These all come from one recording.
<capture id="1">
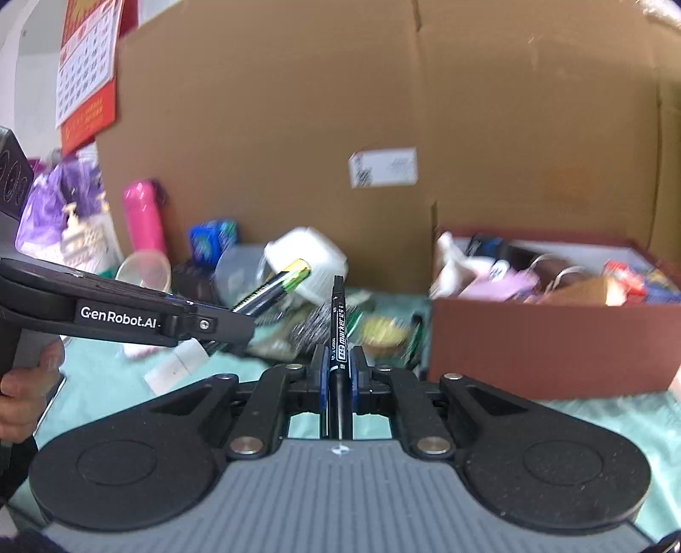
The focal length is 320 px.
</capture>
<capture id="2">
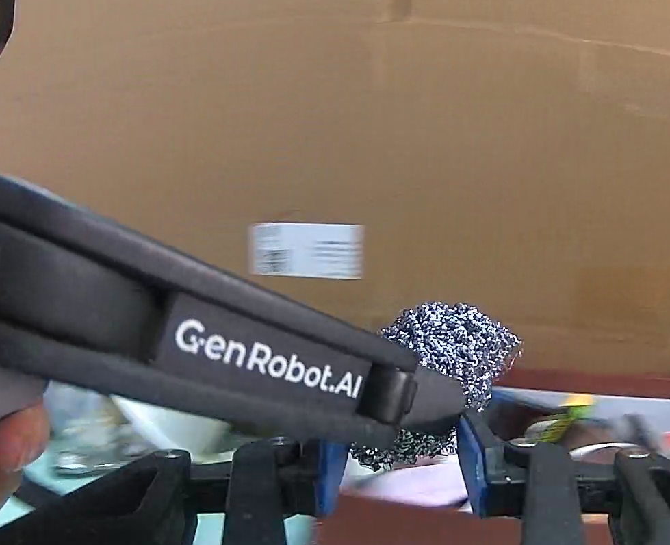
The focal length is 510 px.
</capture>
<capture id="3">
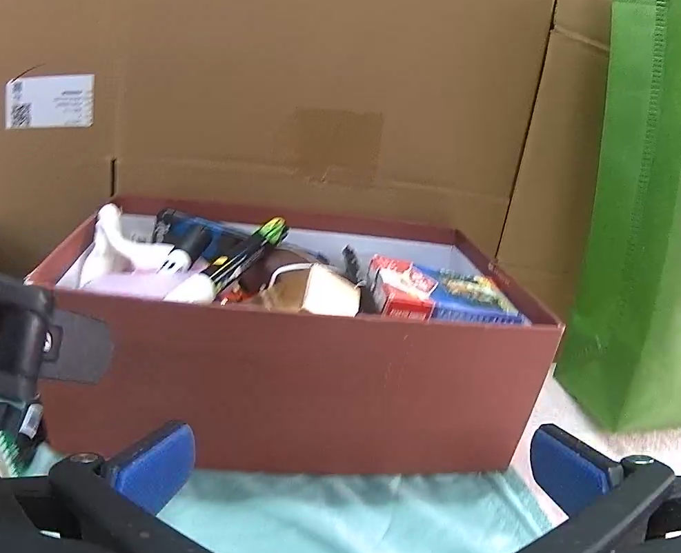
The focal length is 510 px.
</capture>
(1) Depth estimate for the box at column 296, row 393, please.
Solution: 27.5 centimeters
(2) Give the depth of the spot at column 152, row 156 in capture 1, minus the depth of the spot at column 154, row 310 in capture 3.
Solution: 22.2 centimeters
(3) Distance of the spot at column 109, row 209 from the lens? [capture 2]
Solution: 43.8 centimeters
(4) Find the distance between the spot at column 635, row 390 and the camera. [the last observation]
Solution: 35.3 centimeters
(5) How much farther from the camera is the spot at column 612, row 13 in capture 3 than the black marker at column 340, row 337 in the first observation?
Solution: 22.2 centimeters
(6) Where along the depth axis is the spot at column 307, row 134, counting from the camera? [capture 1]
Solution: 37.7 centimeters
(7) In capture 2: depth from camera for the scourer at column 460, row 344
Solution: 13.7 centimeters
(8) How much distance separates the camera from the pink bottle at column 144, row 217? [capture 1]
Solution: 47.3 centimeters
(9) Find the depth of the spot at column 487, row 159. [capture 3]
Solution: 44.2 centimeters
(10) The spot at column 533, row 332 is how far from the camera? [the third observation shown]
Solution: 28.3 centimeters
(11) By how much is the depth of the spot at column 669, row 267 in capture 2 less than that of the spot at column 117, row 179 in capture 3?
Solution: 6.6 centimeters
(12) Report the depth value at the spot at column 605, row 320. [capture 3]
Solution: 39.1 centimeters
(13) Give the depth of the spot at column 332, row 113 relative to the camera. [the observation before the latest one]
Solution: 36.7 centimeters
